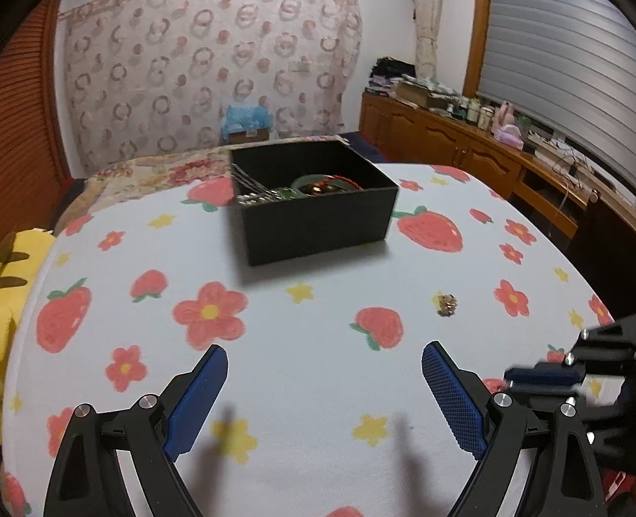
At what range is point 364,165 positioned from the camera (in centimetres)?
24.7

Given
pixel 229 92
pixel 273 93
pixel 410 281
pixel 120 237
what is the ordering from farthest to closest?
pixel 273 93 > pixel 229 92 > pixel 120 237 > pixel 410 281

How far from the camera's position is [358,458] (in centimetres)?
10.7

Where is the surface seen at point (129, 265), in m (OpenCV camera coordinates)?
(-0.174, 0.004, 0.199)

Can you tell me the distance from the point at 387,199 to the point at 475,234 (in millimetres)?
142

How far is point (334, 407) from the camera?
0.13 metres

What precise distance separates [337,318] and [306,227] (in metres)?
0.07

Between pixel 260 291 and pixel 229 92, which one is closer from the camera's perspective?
pixel 260 291

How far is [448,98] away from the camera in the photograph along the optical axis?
135.6 centimetres

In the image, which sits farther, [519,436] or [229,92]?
[229,92]

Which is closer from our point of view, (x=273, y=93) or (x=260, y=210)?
(x=260, y=210)

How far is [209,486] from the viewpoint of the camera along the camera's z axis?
87mm

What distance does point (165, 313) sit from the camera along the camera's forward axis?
0.17 meters

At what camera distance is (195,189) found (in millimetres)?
301

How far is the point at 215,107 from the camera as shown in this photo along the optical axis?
1.65 metres

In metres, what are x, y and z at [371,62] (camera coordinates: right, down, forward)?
(0.433, -1.684, 1.763)

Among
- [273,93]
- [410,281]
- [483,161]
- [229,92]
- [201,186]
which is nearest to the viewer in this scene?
[410,281]

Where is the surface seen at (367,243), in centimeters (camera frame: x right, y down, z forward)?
(4.5, -1.3, 23.8)

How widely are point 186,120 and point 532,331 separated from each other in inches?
85.00

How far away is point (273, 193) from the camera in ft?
0.81

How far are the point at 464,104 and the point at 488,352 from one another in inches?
75.35

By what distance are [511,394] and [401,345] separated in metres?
0.08

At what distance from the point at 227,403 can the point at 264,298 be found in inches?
3.15
